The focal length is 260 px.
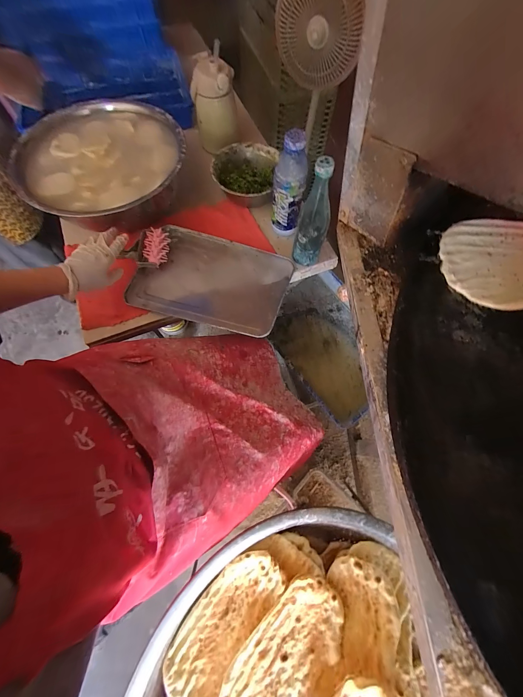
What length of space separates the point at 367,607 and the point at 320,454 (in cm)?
68.6

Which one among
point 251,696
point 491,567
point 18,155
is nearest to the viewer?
point 491,567

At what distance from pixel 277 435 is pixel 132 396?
27.9 cm

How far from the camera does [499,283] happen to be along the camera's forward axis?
394mm

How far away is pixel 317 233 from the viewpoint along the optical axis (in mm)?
544

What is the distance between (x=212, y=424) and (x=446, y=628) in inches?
16.49

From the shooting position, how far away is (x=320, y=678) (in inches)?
18.66

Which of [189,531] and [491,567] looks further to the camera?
[189,531]

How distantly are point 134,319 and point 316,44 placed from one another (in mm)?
885

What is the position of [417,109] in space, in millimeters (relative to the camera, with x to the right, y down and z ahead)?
(221, -340, 376)

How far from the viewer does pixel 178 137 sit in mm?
641

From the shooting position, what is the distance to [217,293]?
23.67 inches

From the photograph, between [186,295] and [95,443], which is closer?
[95,443]

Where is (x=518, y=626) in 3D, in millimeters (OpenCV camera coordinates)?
(268, 291, 277)

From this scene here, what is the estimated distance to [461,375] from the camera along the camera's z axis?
0.370 meters

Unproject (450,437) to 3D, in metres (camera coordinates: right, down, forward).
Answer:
(0.248, 0.117, 0.347)

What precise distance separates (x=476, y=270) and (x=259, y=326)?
14.65 inches

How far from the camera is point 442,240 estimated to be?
0.436m

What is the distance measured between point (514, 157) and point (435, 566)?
0.484 m

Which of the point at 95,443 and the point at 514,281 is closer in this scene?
the point at 95,443

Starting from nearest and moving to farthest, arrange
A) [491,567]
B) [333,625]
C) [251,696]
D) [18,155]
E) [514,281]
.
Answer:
[491,567]
[514,281]
[251,696]
[333,625]
[18,155]

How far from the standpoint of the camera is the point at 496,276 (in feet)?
1.310

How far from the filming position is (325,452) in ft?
3.949
